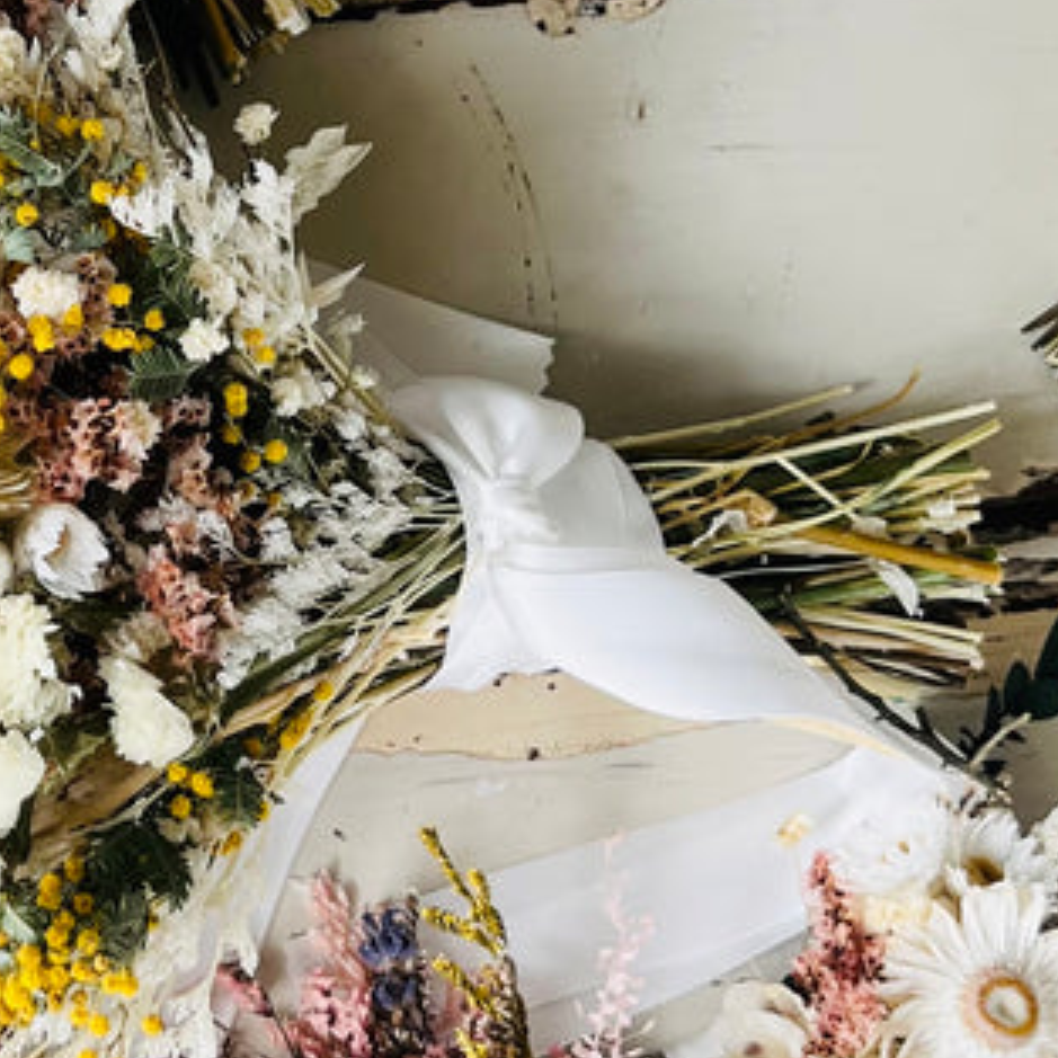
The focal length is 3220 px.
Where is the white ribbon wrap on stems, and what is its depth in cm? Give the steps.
Pixel: (572, 542)
Endpoints: (356, 295), (914, 755)
Size in pixels = √((914 - 356)² + (755 - 295)²) = 723 px
True size ≈ 11.2 cm
Depth = focal length · true size / size in pixels = 3220 · 11.2 / 723 = 49.9 cm
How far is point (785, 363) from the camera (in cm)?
54.6
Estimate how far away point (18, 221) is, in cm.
45.3
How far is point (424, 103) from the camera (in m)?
0.54
